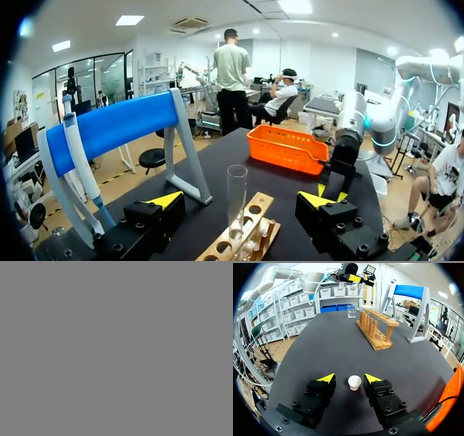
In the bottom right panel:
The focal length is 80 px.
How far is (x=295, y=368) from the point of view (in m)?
0.156

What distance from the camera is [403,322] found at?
7.550 ft

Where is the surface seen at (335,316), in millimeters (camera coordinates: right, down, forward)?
(-110, -228, 529)

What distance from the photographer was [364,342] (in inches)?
9.73

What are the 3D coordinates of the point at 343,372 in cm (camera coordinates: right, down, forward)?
(-1.5, 5.3, 15.7)

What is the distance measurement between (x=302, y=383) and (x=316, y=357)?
83mm

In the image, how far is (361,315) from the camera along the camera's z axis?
0.330 meters

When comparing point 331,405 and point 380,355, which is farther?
point 380,355

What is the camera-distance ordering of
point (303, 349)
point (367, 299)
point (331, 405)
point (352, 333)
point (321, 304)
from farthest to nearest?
point (367, 299)
point (321, 304)
point (352, 333)
point (303, 349)
point (331, 405)

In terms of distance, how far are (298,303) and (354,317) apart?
1887 millimetres

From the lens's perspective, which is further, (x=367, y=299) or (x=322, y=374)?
(x=367, y=299)

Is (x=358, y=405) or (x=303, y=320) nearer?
(x=358, y=405)

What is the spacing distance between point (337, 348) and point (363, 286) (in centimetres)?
198.1

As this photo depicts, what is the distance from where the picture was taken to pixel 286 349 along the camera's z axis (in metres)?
1.429

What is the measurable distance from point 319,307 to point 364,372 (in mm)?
1928

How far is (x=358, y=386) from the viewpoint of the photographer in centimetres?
10.8

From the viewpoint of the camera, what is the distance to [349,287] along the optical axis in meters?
1.395

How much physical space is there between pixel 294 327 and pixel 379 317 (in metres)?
2.240

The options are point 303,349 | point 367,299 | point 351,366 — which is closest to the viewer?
point 351,366

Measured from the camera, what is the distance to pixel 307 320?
1942 millimetres

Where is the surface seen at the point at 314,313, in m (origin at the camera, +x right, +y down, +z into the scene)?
(-0.952, -0.916, 1.730)

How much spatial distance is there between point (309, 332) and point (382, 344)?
310 millimetres

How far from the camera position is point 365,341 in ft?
0.836
